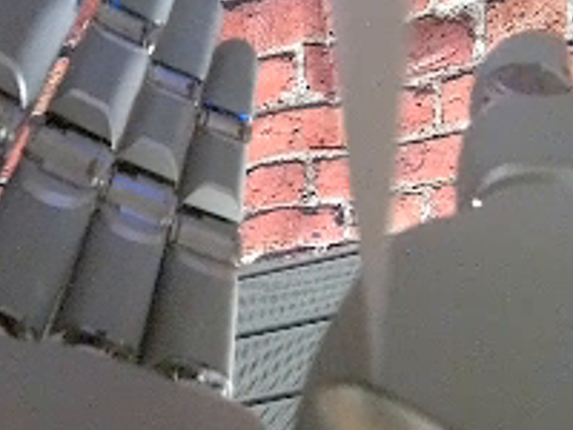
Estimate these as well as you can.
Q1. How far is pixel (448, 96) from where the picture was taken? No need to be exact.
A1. The camera is 76 cm from pixel (448, 96).

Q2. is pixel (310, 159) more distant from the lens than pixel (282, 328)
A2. No.

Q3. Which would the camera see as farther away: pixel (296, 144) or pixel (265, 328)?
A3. My answer is pixel (265, 328).

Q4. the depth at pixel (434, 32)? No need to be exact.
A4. Somewhere near 72 cm.

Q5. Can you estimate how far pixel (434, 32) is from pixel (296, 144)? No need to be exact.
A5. My estimate is 19 cm.

